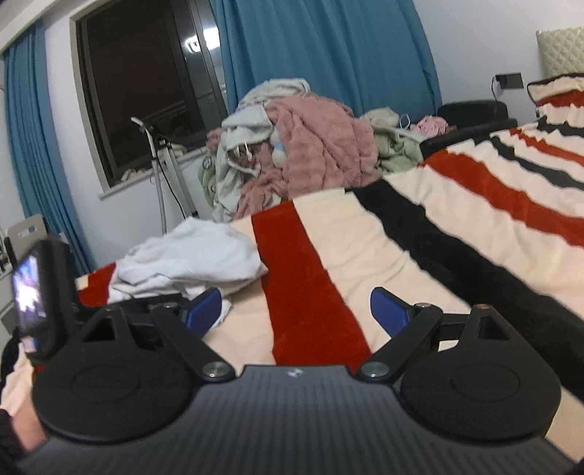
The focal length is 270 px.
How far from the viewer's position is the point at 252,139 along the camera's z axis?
108.4 centimetres

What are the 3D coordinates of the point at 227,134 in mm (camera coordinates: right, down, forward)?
(-309, -407, 1129)

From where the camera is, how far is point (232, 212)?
3.782 ft

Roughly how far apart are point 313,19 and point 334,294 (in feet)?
5.751

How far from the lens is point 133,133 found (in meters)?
1.520

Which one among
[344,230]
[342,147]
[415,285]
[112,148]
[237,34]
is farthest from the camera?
[112,148]

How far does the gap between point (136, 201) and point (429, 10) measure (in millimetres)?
2400

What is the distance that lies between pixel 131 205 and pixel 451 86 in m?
2.333

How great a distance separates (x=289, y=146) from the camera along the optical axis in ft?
3.336

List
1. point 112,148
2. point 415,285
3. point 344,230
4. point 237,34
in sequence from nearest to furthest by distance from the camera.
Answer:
point 415,285 < point 344,230 < point 237,34 < point 112,148

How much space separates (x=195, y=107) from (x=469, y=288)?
5.897 feet

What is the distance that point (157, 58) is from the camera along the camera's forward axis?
1.399 m

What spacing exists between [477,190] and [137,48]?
206.2 centimetres

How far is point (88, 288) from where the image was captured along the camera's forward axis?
438 mm

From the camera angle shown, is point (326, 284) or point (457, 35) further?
point (457, 35)

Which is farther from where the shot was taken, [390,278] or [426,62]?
[426,62]

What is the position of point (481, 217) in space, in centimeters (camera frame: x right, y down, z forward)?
(29.2, -1.3, 35.6)

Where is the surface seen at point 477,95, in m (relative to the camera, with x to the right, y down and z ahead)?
(1.154, -0.832, 1.295)

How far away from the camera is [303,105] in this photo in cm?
106.2

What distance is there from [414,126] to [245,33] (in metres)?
1.147

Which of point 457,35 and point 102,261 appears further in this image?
point 102,261

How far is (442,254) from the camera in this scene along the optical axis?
323 millimetres

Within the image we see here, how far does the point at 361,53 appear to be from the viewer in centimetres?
146.7
